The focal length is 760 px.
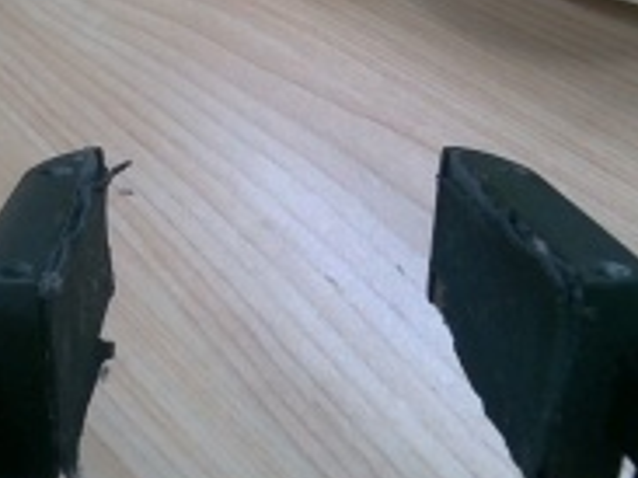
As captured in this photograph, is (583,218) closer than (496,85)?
Yes

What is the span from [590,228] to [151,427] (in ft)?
0.45

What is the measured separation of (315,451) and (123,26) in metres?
0.16

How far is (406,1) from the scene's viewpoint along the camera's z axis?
0.24 metres

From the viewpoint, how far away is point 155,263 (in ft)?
0.69

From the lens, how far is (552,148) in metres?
0.21

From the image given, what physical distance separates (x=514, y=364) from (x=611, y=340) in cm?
1.2

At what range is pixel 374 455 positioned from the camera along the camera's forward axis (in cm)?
17.8

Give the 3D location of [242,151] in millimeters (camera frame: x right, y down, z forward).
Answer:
(-23, -26, 224)

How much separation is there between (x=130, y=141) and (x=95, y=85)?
3.0 centimetres

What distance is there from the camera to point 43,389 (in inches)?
2.80

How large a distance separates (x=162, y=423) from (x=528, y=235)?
131 mm

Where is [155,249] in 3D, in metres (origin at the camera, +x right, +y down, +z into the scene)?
(-0.047, 0.003, 0.213)

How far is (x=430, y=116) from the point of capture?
0.717 feet

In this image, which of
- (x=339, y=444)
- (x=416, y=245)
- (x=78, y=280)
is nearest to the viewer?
(x=78, y=280)

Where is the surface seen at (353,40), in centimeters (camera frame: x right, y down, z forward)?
(1.1, -6.2, 23.7)

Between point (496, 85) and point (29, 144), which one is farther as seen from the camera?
point (29, 144)

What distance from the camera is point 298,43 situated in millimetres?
240

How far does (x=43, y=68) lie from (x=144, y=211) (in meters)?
0.08

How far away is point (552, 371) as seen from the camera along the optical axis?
0.08 m

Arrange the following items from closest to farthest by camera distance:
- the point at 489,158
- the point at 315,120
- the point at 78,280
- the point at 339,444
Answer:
1. the point at 78,280
2. the point at 489,158
3. the point at 339,444
4. the point at 315,120

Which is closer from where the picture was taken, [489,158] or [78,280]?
[78,280]

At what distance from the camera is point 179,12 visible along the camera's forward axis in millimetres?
257
